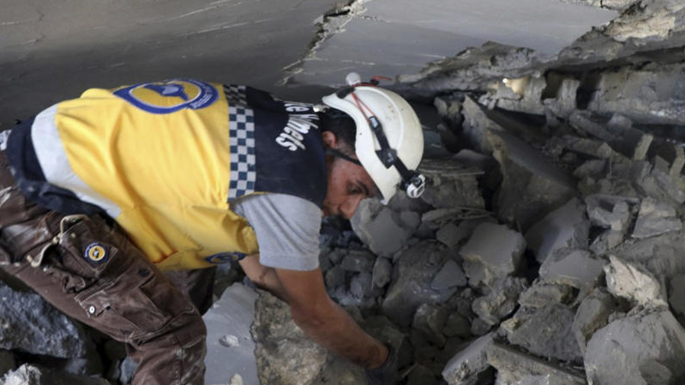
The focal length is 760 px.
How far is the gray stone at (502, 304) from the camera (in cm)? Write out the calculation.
Opposite edges: (522, 277), (485, 323)
Actual size: about 27.9 cm
Size in the image = sqrt((522 - 485)^2 + (323 - 277)^2) = 59 px
Distance = focal length * actual size / size in the image = 760 * 27.9 / 59 = 359.4 cm
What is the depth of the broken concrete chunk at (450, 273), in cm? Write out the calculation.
Opposite edges: (430, 283), (466, 283)
Actual size: about 18.0 cm
Size in the image = 466 - 430 = 36 px
Distance = focal length * actual size / size in the image = 760 * 18.0 / 36 = 380.0 cm
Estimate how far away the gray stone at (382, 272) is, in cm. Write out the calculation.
Opposite edges: (383, 257), (379, 288)
Actual size: about 16.6 cm
Size in the image = sqrt((383 - 379)^2 + (288 - 257)^2) = 31 px
Distance = focal length * actual size / size in the image = 760 * 16.6 / 31 = 407.0 cm
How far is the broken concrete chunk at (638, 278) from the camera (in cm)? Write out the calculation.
Opposite edges: (603, 269), (666, 296)
Actual size: about 28.3 cm
Size in the image = sqrt((666 - 603)^2 + (296 - 269)^2) = 69 px
Distance = focal length * actual size / size in the image = 760 * 28.3 / 69 = 311.7 cm
